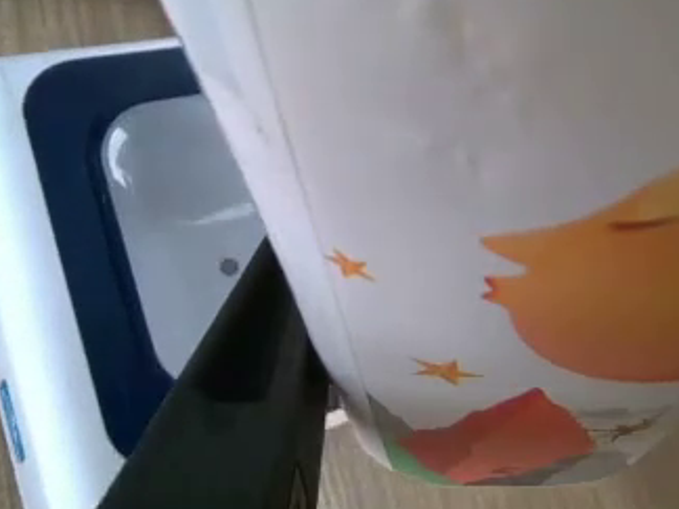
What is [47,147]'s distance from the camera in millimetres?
130

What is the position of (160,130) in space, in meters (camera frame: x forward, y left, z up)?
(0.138, 0.034, 0.024)

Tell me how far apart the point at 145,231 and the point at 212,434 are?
6.0cm

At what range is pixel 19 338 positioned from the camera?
0.405 feet

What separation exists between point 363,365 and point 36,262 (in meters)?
0.069

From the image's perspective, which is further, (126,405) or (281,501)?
(126,405)

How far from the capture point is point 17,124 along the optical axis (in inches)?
5.10

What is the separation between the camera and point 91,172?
13.2 centimetres

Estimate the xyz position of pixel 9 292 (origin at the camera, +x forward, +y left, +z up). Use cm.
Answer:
(12.4, 5.4, -0.6)

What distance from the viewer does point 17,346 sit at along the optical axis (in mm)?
123

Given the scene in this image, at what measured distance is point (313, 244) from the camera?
65mm

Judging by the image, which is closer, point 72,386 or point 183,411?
point 183,411

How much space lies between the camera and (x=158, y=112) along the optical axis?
139 millimetres

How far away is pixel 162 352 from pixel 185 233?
22 mm

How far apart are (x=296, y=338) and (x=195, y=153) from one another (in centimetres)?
6.0

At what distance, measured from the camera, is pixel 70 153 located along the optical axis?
13.1 centimetres

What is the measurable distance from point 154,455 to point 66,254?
0.057 meters

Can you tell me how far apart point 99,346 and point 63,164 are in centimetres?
3.4

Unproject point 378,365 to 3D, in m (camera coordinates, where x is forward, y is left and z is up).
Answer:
(0.081, -0.005, -0.013)

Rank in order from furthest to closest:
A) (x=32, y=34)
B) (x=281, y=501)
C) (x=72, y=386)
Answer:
(x=32, y=34), (x=72, y=386), (x=281, y=501)

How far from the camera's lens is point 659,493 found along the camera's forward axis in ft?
0.760

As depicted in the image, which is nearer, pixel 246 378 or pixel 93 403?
pixel 246 378

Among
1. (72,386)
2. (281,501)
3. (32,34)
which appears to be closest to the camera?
(281,501)
